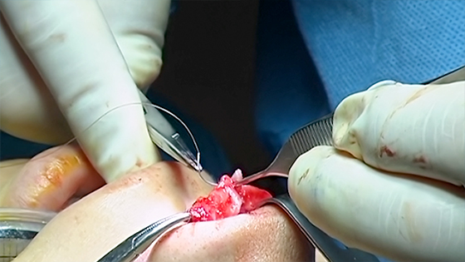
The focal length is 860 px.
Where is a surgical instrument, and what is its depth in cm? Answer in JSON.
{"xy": [168, 135], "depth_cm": 27.2}
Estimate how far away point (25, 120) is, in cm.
28.4
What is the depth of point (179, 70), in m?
0.313
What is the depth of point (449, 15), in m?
0.292
